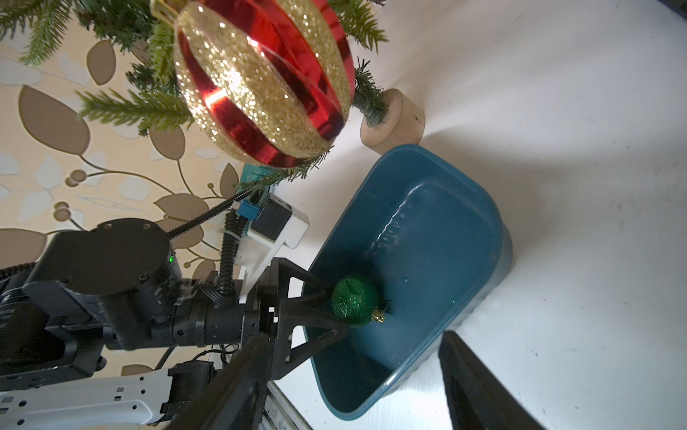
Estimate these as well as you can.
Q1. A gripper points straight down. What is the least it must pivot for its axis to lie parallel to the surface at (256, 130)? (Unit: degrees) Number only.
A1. 15

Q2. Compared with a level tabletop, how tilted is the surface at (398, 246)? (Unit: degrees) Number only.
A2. 2

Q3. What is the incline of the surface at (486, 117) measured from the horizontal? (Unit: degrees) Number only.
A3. 0

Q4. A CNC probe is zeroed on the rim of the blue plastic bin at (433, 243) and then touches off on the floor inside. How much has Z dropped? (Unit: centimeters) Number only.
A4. 5.8

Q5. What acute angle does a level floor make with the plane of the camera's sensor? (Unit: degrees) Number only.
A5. 53

